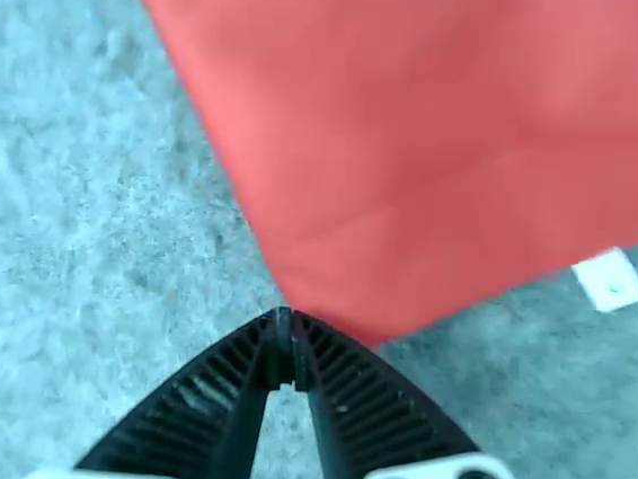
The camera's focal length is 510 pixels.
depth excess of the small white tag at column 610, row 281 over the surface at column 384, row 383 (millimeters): 67
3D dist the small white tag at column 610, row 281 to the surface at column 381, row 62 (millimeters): 102
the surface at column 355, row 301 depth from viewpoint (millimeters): 146
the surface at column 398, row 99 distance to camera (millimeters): 146
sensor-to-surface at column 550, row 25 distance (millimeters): 154
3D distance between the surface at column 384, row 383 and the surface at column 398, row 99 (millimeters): 83
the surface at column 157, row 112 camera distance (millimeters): 153
